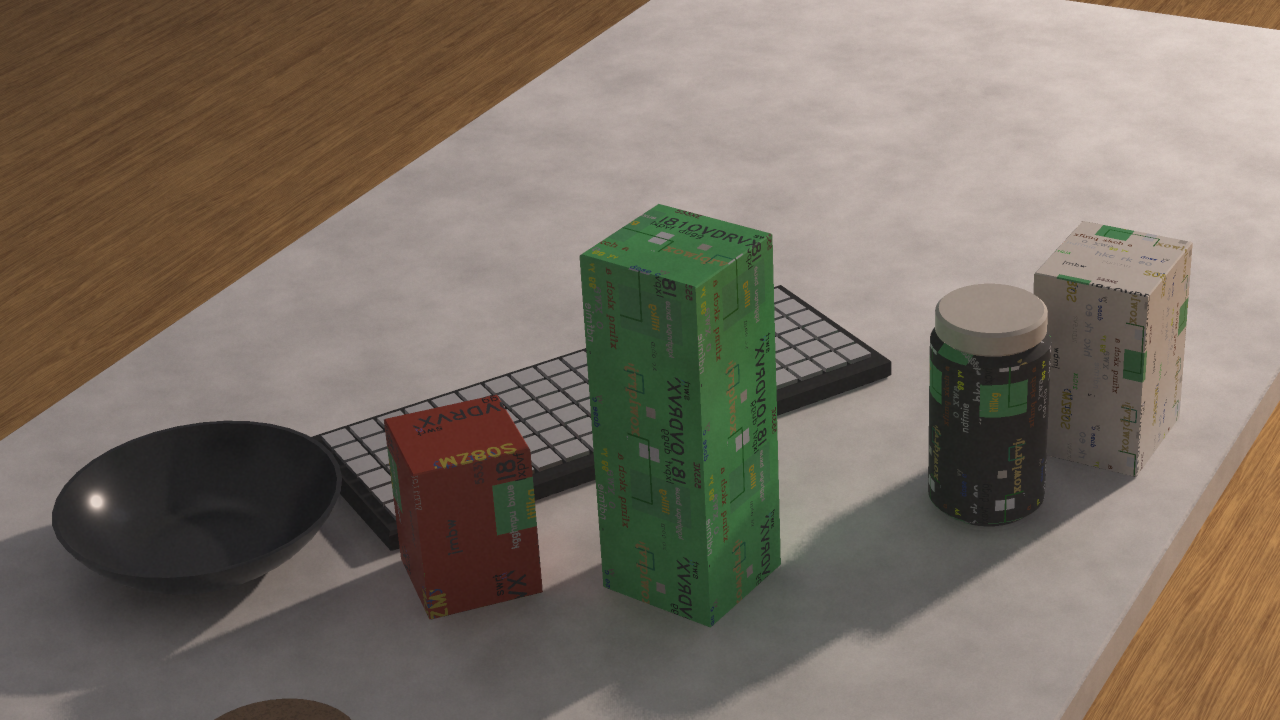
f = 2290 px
Input: Relative to the camera, is the box at pixel [683, 410] farther off than the bowl at pixel [198, 505]?
Output: No
Input: Along the viewing direction, how far away is the spot at pixel [505, 439]?
Output: Depth: 1.26 m.
Input: Range to the spot at pixel [804, 212]?
Output: The spot at pixel [804, 212] sits about 1.71 m away.
